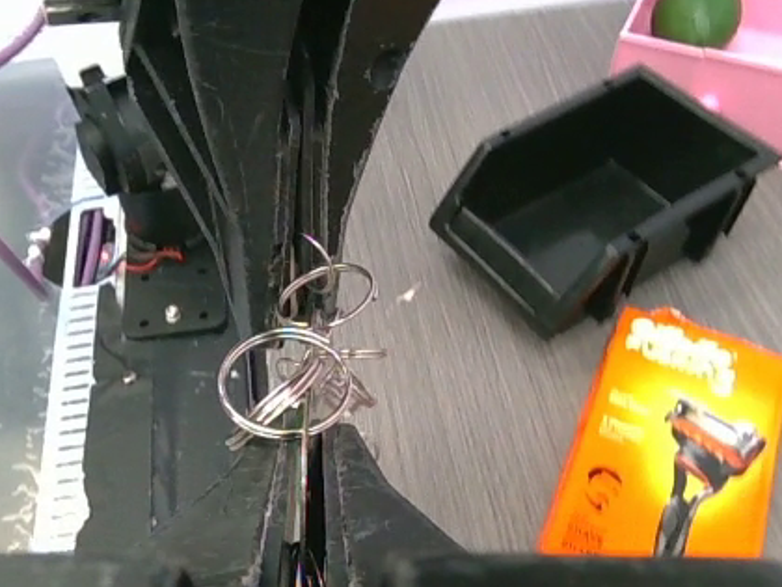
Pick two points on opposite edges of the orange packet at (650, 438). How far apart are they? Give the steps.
True span ~ 10.2 cm
Opposite edges: (580, 426), (774, 460)
Apparent span = sqrt((774 - 580)**2 + (460 - 426)**2) = 197 px
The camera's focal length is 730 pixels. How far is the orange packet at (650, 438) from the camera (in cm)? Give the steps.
Depth = focal length * true span / apparent span = 730 * 10.2 / 197 = 37.8 cm
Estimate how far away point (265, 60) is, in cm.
13.0
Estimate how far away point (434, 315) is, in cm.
48.3
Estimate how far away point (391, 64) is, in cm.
14.3
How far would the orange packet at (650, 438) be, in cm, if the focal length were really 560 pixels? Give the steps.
Depth = focal length * true span / apparent span = 560 * 10.2 / 197 = 29.0 cm
